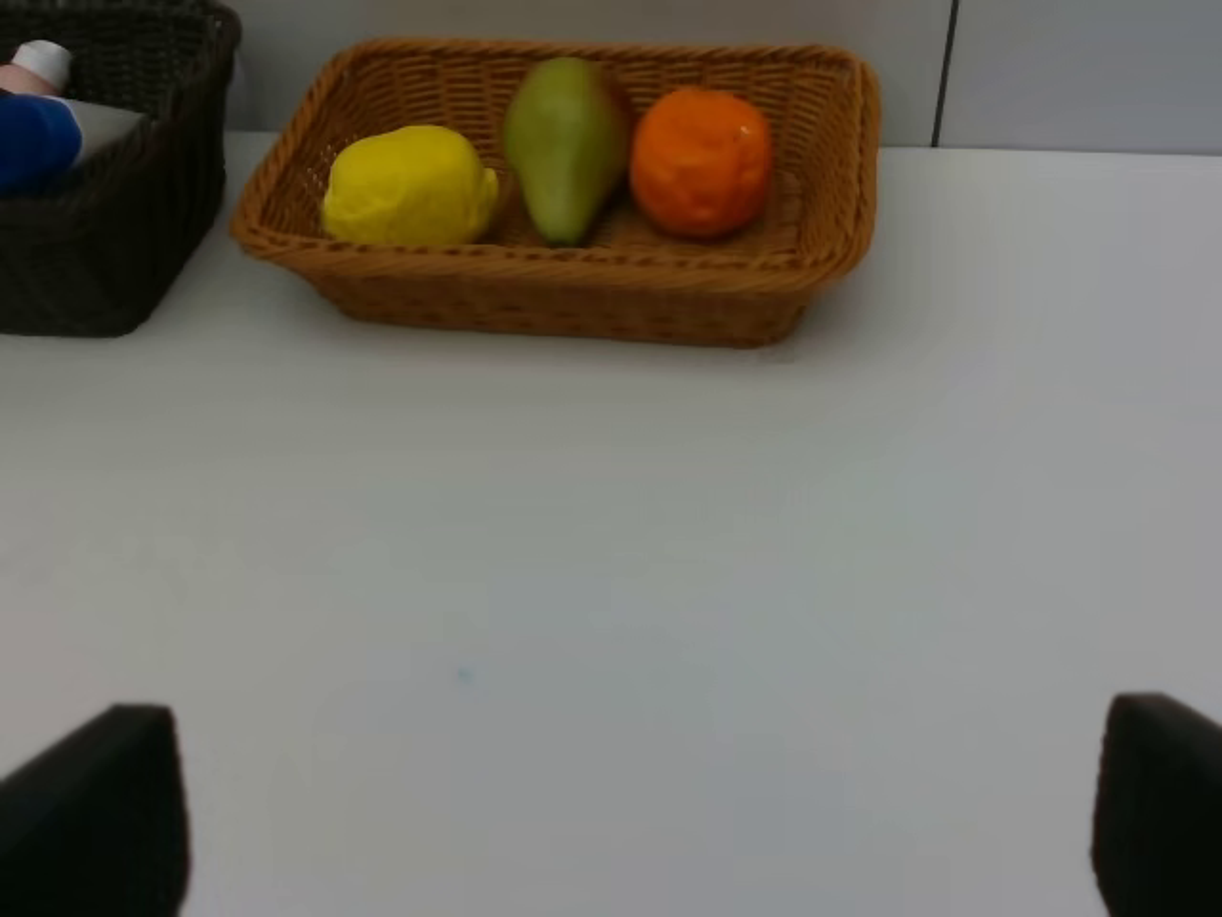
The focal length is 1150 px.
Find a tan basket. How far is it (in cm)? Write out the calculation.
Pixel: (571, 298)
Opposite edges: (246, 185), (876, 199)
Apparent size = √((876 − 246)² + (199 − 185)²) = 630 px
Physical size ≈ 30.0 cm
Distance from the camera = focal length × physical size ÷ apparent size = 1150 × 30.0 ÷ 630 = 54.8 cm
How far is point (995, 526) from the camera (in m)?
0.475
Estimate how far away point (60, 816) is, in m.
0.095
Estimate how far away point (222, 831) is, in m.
0.409
